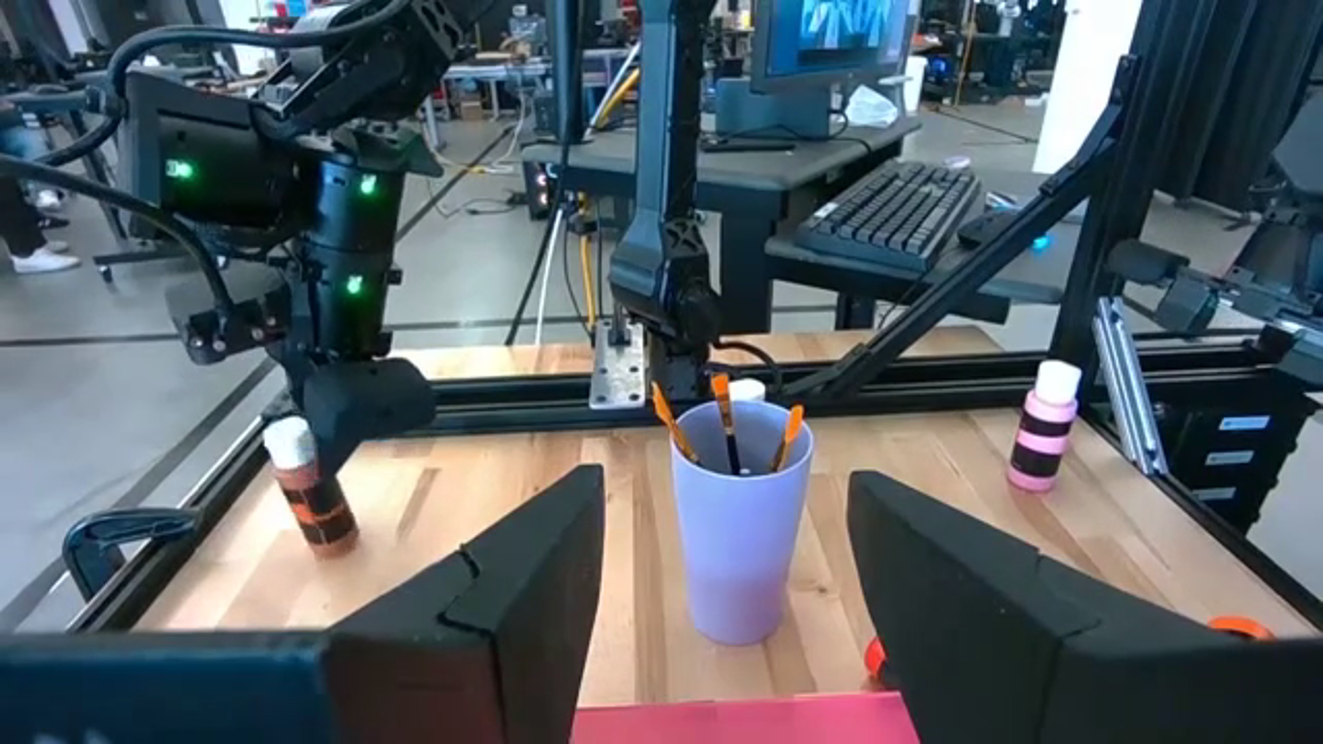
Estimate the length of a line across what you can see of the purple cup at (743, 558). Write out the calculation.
Physical size ≈ 14.3 cm
Edges: (743, 401), (743, 643)
Size in pixels = 643 − 401 = 242 px
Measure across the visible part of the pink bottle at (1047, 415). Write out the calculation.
Physical size ≈ 10.2 cm
Edges: (1029, 491), (1061, 362)
Size in pixels = √((1061 − 1029)² + (491 − 362)²) = 133 px
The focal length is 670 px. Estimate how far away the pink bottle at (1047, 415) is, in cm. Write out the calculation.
Distance = focal length × physical size / size in pixels = 670 × 10.2 / 133 = 51.4 cm
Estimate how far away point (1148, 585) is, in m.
0.425
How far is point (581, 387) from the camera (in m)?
0.641
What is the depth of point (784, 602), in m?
0.401
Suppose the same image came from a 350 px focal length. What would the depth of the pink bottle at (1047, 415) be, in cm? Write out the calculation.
Distance = focal length × physical size / size in pixels = 350 × 10.2 / 133 = 26.8 cm
